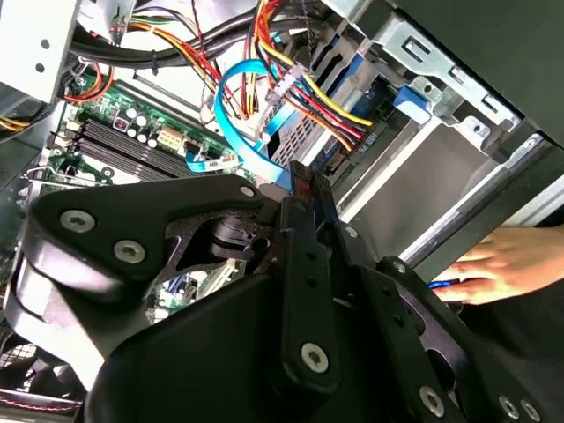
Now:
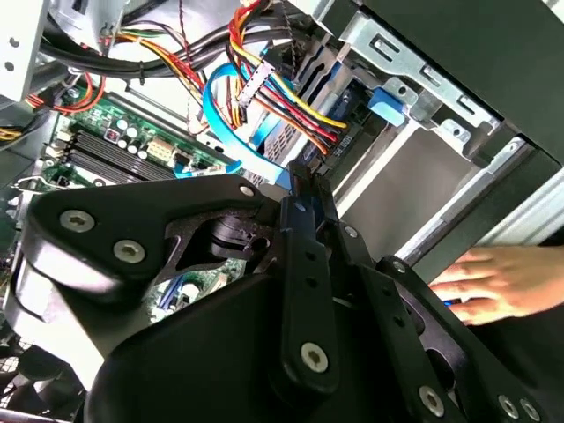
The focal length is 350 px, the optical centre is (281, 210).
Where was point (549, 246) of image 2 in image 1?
[545, 227]
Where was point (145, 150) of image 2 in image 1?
[155, 138]
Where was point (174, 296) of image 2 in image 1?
[182, 281]
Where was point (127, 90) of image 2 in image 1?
[134, 77]
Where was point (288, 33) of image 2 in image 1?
[305, 22]
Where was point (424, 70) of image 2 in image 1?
[452, 71]
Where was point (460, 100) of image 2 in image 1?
[484, 99]
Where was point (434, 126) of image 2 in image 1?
[455, 122]
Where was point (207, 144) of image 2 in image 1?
[216, 131]
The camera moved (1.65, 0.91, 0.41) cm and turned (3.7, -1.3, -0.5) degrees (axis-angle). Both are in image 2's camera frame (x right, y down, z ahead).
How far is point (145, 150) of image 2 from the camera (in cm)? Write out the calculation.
In image 1: (155, 138)
Lens distortion: small
With the camera's turn undone = (155, 138) rotated by (-3.7, 1.3, 0.5) degrees = (166, 161)
Disparity in x = 166 - 145 = 21 px
Pixels from centre = 166 - 281 = -115 px
Depth = (focal length × move right - pixels from centre × move ahead) / disparity = (350 × 1.65 - (-115) × 0.41) / 21 = (577.5 - (-47.15)) / 21 = 624.65 / 21 = 29.7 cm
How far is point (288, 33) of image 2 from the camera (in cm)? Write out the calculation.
In image 1: (305, 22)
Lens distortion: small
With the camera's turn undone = (305, 22) rotated by (-3.7, 1.3, 0.5) degrees = (314, 50)
Disparity in x = 314 - 288 = 26 px
Pixels from centre = 314 - 281 = 33 px
Depth = (focal length × move right - pixels from centre × move ahead) / disparity = (350 × 1.65 - 33 × 0.41) / 26 = (577.5 - 13.53) / 26 = 563.97 / 26 = 21.7 cm
